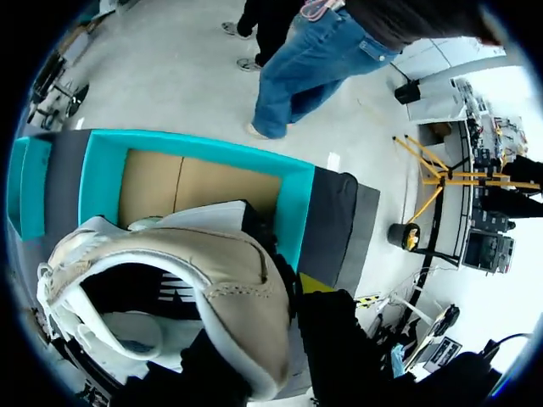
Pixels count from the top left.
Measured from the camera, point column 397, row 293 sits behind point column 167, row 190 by 1.45 m.
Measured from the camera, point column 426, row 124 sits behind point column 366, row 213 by 1.27 m.
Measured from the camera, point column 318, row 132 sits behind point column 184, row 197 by 0.92 m.
